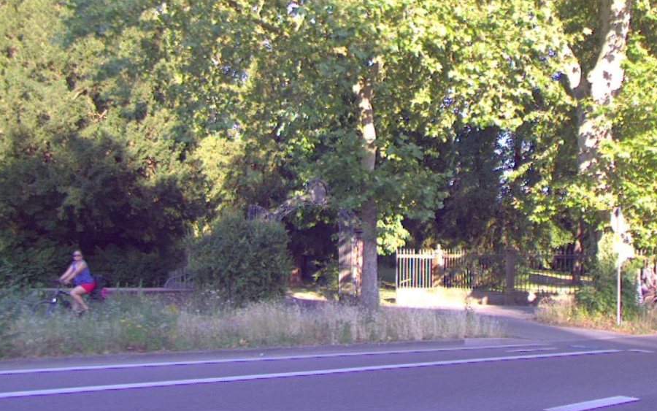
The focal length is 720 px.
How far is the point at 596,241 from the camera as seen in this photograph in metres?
20.5

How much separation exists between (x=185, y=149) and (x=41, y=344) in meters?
24.0

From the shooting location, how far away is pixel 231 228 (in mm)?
24865

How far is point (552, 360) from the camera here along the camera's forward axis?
10995 millimetres

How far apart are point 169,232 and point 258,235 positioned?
35.4ft

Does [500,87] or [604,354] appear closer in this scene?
[604,354]

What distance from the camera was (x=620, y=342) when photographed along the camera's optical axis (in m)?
14.3

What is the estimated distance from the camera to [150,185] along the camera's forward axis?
28.2 m

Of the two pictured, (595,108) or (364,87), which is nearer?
(364,87)

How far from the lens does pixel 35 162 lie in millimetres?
26660

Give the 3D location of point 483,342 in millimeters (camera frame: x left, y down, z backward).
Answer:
(-3046, 2598, -14237)

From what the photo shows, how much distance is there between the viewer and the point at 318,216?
47.6 m

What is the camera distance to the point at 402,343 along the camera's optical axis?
1373 cm

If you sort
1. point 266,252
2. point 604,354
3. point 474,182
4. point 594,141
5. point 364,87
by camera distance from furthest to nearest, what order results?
point 474,182
point 266,252
point 594,141
point 364,87
point 604,354

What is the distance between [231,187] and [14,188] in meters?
28.5

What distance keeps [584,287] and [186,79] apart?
12390 mm

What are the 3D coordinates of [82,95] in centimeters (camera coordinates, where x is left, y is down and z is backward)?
(943, -400, -2724)

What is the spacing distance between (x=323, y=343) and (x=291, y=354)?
65.2 inches

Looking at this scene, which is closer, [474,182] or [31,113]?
[31,113]

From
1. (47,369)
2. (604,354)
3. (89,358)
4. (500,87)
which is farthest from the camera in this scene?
(500,87)

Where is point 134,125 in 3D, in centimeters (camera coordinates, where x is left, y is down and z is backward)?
(766, -298, -2819)

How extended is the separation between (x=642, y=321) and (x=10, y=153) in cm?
2264

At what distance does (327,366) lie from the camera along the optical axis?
10153 millimetres
